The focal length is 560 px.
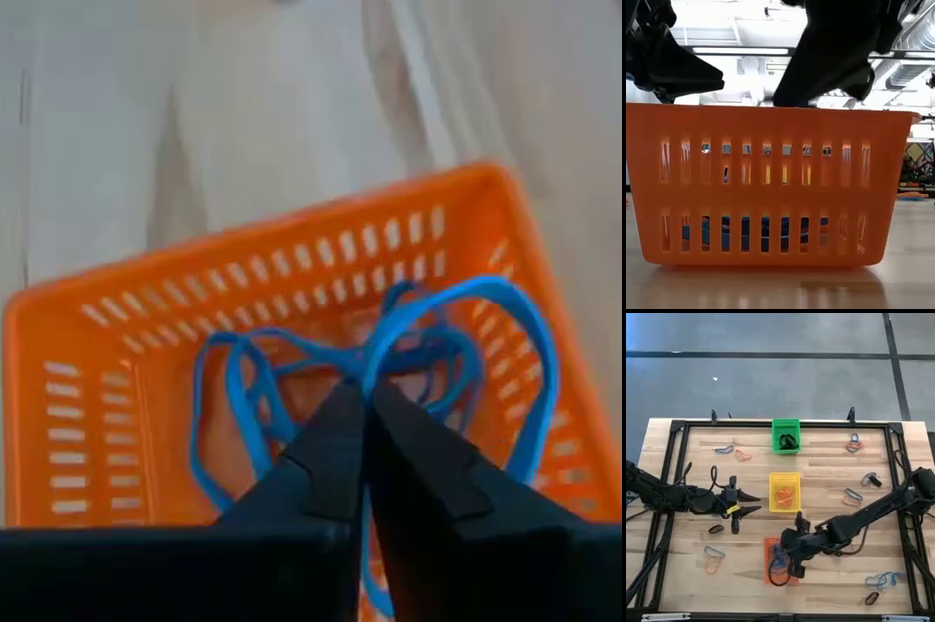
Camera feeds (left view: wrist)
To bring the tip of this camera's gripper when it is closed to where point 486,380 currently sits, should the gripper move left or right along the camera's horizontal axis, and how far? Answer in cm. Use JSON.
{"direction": "right", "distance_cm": 4.6}

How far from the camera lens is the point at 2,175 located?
0.258 m

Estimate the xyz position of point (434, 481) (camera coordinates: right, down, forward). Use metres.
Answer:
(0.015, 0.020, 0.067)

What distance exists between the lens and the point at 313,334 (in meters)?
0.202

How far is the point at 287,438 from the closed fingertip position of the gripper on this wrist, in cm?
8.0

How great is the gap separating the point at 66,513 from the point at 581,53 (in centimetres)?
24.7

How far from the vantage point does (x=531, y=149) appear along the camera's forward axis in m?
0.212

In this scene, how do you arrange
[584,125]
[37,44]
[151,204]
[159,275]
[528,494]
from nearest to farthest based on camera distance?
1. [528,494]
2. [159,275]
3. [584,125]
4. [151,204]
5. [37,44]

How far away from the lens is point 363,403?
0.304 feet

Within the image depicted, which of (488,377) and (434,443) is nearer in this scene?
(434,443)

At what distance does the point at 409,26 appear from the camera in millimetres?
239

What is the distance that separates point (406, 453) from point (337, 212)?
3.72 inches

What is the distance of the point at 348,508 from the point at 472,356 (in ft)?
0.428

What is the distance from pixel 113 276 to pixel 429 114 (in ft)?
0.458

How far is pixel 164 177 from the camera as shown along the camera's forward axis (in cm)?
23.9

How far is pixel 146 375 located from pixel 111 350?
0.018 m

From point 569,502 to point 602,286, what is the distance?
0.274 feet

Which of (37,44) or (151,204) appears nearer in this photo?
(151,204)

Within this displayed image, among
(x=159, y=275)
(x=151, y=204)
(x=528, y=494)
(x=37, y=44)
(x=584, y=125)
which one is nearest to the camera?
(x=528, y=494)

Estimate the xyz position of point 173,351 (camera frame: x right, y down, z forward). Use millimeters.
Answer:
(-51, 15, 207)

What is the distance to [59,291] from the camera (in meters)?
0.166

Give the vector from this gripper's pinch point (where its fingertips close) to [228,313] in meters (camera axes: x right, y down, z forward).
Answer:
(-0.039, -0.017, 0.084)

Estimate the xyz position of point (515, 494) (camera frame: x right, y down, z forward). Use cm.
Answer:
(2.3, 2.1, 6.3)

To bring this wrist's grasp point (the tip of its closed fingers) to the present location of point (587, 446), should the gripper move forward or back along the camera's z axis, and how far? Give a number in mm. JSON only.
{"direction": "forward", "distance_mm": 20}

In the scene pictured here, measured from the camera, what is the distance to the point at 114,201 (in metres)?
0.241

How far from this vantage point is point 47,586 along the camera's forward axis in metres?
0.034

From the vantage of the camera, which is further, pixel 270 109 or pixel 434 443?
pixel 270 109
